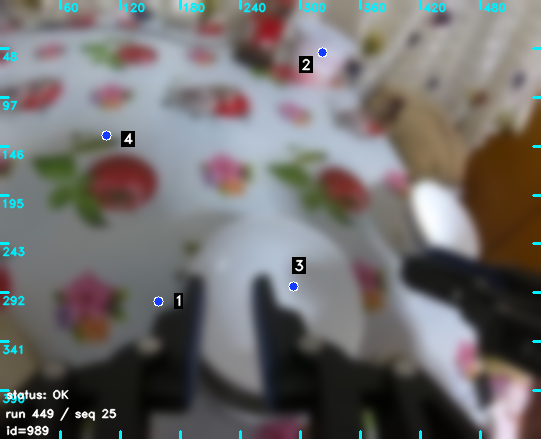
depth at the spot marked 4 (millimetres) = 281
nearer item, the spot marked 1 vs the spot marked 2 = spot marked 1
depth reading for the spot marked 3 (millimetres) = 196
